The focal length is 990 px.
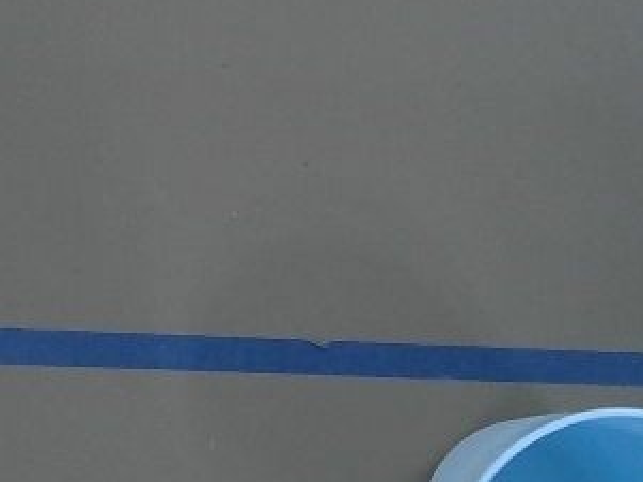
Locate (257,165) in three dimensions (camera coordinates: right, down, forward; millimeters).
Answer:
(-18, -21, 283)

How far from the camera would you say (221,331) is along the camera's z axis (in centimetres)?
27.9

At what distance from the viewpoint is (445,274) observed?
0.933 ft

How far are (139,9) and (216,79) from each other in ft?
0.094

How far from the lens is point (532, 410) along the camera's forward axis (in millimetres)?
284

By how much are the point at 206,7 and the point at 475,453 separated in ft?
0.475

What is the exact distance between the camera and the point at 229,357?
278 mm

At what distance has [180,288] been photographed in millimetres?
279

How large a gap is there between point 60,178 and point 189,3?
6.1cm

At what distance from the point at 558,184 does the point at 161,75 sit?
0.387 ft

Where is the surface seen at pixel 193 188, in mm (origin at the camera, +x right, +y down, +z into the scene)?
(-36, -15, 281)

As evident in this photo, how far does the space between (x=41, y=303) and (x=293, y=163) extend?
0.080 meters

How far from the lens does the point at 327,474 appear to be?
278 mm

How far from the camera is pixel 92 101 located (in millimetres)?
281

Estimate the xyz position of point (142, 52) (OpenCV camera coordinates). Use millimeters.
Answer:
(-50, -53, 283)

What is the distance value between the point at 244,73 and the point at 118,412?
10.2cm

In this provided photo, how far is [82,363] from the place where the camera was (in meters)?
0.275

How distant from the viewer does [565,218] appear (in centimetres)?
28.8
